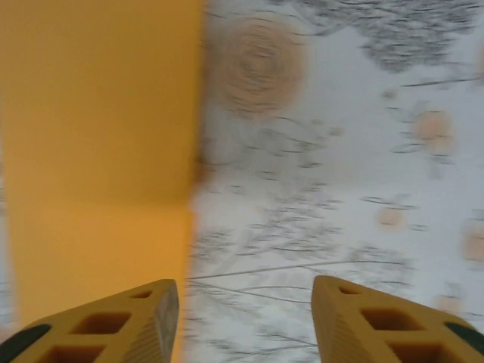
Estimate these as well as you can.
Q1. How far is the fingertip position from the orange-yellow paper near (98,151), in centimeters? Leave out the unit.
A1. 9.3

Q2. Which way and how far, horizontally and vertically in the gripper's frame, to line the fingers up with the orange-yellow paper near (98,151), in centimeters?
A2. 6.7 to the left, 2.6 up

